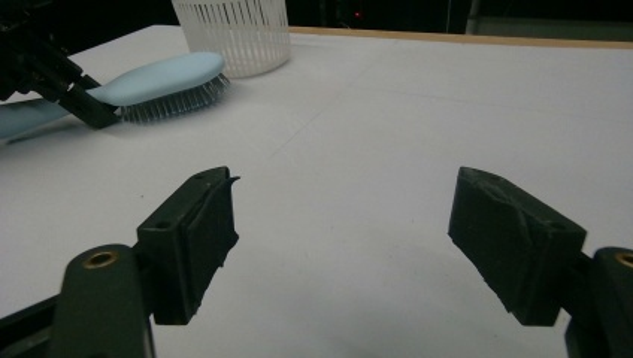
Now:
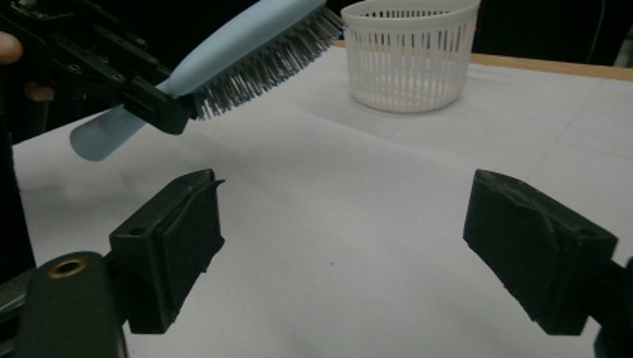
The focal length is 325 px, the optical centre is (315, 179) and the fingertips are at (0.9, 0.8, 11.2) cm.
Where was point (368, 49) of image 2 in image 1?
[199, 27]
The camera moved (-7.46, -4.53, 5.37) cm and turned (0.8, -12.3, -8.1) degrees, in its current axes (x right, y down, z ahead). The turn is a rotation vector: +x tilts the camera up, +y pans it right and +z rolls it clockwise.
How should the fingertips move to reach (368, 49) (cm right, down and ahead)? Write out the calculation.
In image 1: (199, 27)
Lens distortion: small
Corrected for the turn = (199, 27) rotated by (-0.8, 12.3, 8.1) degrees = (294, 30)
Shift in x = 294 - 368 = -74 px
Pixels from centre = 294 - 315 = -21 px
Depth = (focal length · move right - pixels from centre · move ahead) / shift = (325 · (-7.46) - (-21) · 5.37) / (-74) = (-2424.5 - (-112.77)) / (-74) = -2311.73 / (-74) = 31.2 cm
Right of the camera = (x - centre x) · depth / focal length = (368 - 315) · 31.2 / 325 = 5.1 cm
Down from the camera = (y - centre y) · depth / focal length = (49 - 179) · 31.2 / 325 = -12.5 cm
From the fingertips = (right, down, depth) - fingertips = (5.1, -12.5, 31.2) - (0.9, 0.8, 11.2) = (4.2, -13.3, 20.0) cm
Between the fingers? no
